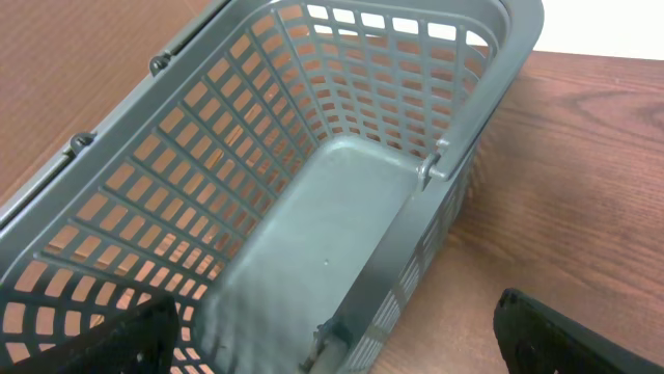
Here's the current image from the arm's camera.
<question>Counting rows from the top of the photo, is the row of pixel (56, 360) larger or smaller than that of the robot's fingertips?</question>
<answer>larger</answer>
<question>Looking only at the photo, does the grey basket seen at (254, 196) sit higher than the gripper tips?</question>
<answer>yes</answer>
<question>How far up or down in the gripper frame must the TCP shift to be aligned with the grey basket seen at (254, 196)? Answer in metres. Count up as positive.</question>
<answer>-0.145</answer>
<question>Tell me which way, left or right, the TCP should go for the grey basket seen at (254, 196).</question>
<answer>left</answer>
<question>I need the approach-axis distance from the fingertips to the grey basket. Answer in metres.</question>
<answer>0.344</answer>
